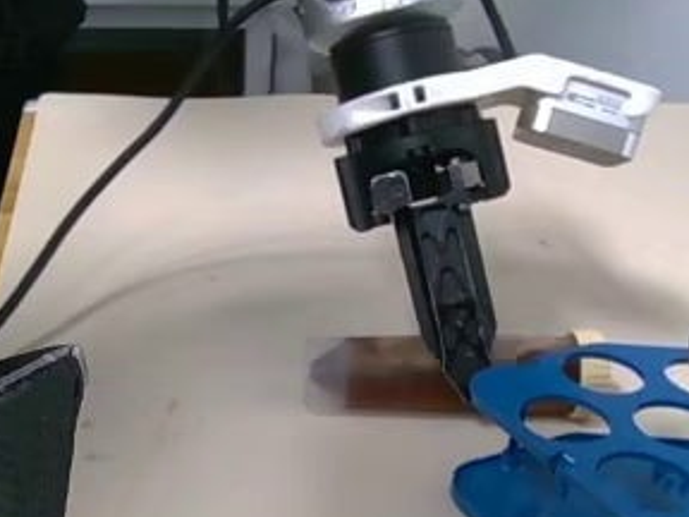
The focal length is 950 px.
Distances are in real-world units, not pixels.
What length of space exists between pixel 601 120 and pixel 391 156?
0.249ft

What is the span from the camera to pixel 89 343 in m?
0.386

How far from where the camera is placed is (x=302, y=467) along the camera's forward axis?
321 mm

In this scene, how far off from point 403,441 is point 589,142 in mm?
127

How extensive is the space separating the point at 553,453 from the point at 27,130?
586 millimetres

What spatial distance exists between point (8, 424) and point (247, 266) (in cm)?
38.1

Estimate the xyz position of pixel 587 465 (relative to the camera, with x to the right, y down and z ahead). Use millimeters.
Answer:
(68, 58, 263)

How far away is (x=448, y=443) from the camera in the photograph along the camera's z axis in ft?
1.112

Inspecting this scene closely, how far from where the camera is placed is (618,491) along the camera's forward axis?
253 mm

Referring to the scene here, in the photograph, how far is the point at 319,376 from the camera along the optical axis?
0.375m

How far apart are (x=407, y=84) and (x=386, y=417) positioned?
0.121 metres

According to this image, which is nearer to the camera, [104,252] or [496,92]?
[496,92]

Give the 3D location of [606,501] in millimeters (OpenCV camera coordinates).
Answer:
(70, 65, 250)

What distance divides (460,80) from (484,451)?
13.2 cm

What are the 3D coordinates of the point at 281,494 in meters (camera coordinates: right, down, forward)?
(-0.021, 0.078, 0.307)

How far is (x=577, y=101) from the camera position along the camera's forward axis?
1.135 ft

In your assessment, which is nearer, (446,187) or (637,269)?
(446,187)

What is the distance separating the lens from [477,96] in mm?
343

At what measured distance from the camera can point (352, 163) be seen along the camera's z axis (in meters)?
0.354

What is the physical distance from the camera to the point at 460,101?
342 mm

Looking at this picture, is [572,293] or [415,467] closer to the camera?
[415,467]
